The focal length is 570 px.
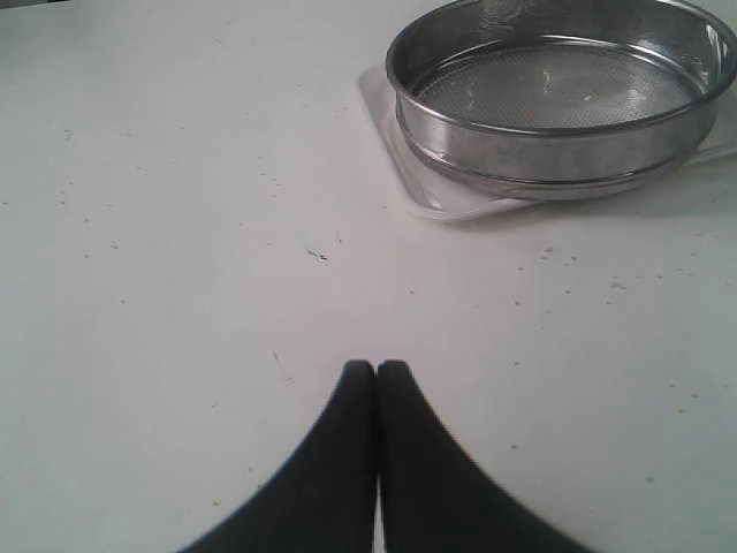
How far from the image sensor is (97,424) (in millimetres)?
260

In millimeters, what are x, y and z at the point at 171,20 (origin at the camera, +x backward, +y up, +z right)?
(-599, 242, -205)

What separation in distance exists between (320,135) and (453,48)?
0.127m

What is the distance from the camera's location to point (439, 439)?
8.5 cm

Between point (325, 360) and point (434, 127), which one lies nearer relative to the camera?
point (325, 360)

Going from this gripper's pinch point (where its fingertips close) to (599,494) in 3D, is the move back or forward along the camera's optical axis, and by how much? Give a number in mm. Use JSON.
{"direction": "forward", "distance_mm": 96}

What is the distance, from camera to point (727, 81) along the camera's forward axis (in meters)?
0.296

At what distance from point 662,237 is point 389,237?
0.149 metres

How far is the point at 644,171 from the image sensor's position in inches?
12.06

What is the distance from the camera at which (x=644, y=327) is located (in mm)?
270

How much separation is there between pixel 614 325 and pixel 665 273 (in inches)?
1.84

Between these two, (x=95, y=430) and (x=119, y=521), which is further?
(x=95, y=430)

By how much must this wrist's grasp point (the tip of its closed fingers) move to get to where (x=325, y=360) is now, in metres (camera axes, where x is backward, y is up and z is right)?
(-0.154, -0.021, -0.022)

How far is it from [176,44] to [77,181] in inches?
8.38

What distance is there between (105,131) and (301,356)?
0.287m

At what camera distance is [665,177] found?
1.139 ft

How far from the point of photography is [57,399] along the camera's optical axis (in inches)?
10.73

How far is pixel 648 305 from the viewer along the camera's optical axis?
10.99 inches

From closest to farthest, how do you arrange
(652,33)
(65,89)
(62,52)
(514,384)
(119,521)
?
(119,521), (514,384), (652,33), (65,89), (62,52)

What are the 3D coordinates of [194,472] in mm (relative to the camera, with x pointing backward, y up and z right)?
(-238, -92, -72)

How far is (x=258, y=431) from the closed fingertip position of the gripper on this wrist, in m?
0.146

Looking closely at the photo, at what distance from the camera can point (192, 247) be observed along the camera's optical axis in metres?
0.343

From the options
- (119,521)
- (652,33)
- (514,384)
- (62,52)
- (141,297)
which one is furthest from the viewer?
(62,52)

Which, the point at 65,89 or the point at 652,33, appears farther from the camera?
the point at 65,89

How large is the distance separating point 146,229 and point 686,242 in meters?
0.315

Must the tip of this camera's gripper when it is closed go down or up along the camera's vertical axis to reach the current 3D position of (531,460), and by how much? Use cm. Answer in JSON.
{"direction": "down", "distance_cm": 5.2}

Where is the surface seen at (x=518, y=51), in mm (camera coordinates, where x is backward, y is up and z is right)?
(-451, 158, 120)
